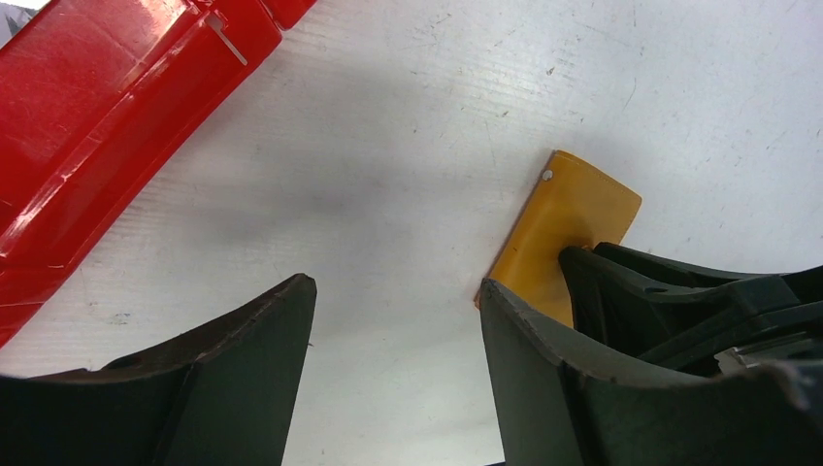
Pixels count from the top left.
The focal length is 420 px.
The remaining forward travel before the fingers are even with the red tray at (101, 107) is 2.2 cm.
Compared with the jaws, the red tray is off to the left.
